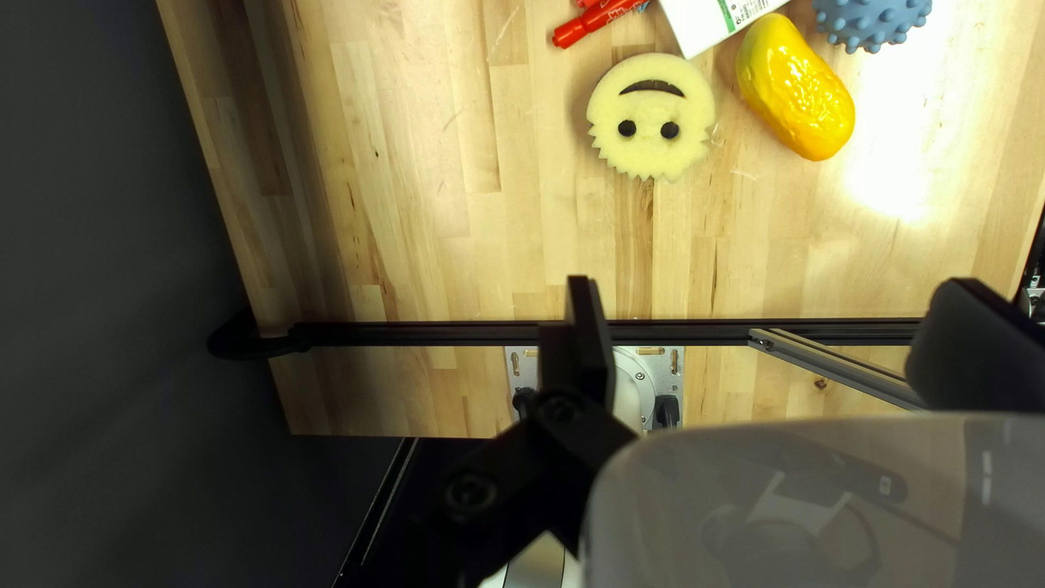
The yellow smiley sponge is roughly 9.8 centimetres across.
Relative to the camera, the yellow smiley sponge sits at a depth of 46.6 centimetres.
